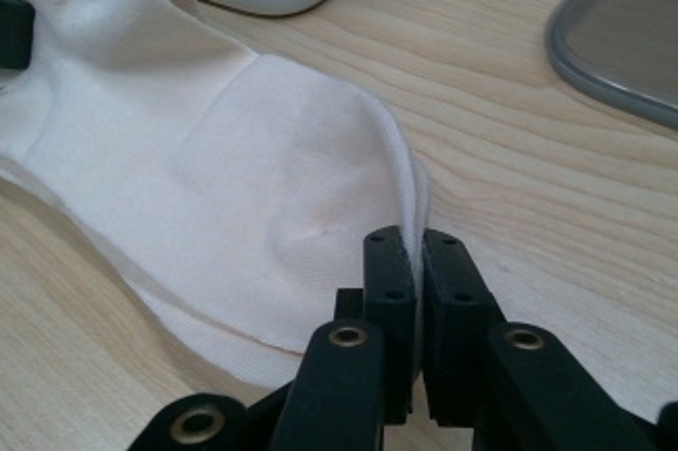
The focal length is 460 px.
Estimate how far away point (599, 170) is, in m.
0.148
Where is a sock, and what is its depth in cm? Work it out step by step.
Pixel: (224, 163)
Edge pixels: (103, 251), (277, 57)
Span in the image = sqrt((277 - 103)^2 + (251 - 57)^2) = 261 px
True span ≈ 9.0 cm
Distance from the camera = focal length * true span / span in the image = 460 * 9.0 / 261 = 15.9 cm
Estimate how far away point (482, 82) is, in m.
0.175
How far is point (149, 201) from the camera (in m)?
0.141
